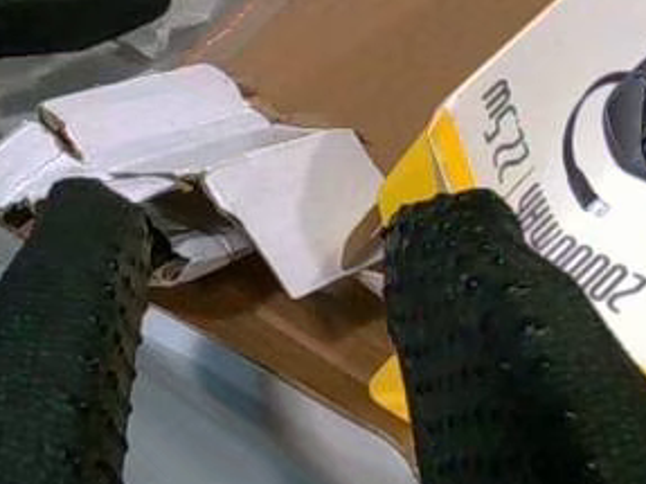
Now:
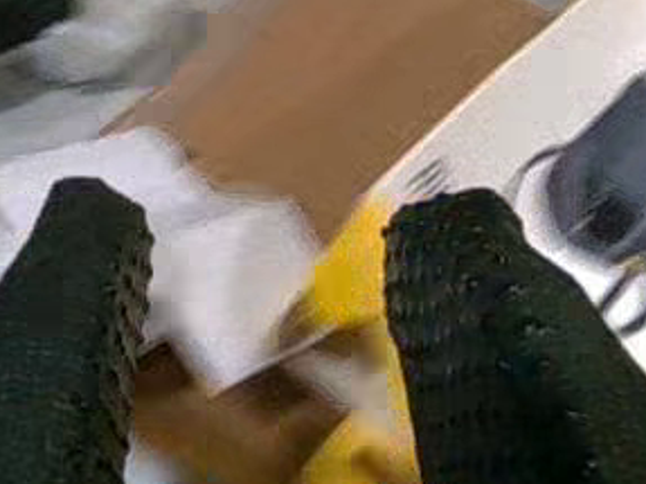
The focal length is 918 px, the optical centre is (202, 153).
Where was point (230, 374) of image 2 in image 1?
[301, 287]
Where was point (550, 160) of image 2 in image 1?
[609, 88]
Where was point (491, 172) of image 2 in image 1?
[551, 98]
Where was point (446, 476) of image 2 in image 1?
on the gripper
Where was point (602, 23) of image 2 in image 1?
out of view
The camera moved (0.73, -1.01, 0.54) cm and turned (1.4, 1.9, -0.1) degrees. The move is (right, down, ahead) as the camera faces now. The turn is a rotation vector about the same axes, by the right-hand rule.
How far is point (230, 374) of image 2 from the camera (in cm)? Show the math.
Match in image 1: (301, 287)
Lens distortion: small
Corrected for the turn = (301, 287) rotated by (-1.4, -1.9, 0.1) degrees = (270, 310)
Shift in y = 310 - 374 = -64 px
Pixels from centre = 310 - 153 = 157 px
Depth = (focal length × move down - pixels from centre × move ahead) / shift = (918 × (-1.01) - 157 × 0.54) / (-64) = (-927.18 - 84.78) / (-64) = -1011.96 / (-64) = 15.8 cm
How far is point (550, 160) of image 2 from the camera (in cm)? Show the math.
Match in image 1: (609, 88)
Lens distortion: small
Corrected for the turn = (609, 88) rotated by (-1.4, -1.9, 0.1) degrees = (573, 112)
Shift in y = 112 - 160 = -48 px
Pixels from centre = 112 - 153 = -41 px
Depth = (focal length × move down - pixels from centre × move ahead) / shift = (918 × (-1.01) - (-41) × 0.54) / (-48) = (-927.18 - (-22.14)) / (-48) = -905.04 / (-48) = 18.9 cm
